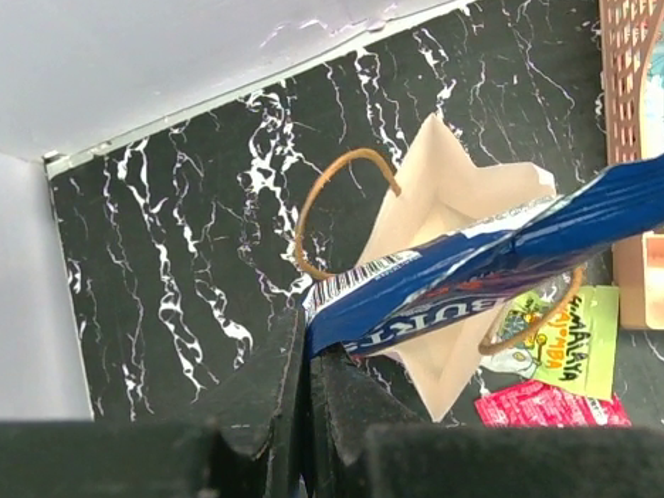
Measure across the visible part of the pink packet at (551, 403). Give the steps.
Actual span ≈ 11.3 cm
Edges: (474, 403), (620, 403)
Apparent span = 620 - 474 = 146 px
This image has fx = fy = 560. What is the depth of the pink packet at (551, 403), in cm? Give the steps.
Distance = focal length * actual span / apparent span = 560 * 11.3 / 146 = 43.3 cm
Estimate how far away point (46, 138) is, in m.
0.605
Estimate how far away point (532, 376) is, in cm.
45.5
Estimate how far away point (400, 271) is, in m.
0.119
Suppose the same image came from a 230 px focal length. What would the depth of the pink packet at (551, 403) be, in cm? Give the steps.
Distance = focal length * actual span / apparent span = 230 * 11.3 / 146 = 17.8 cm
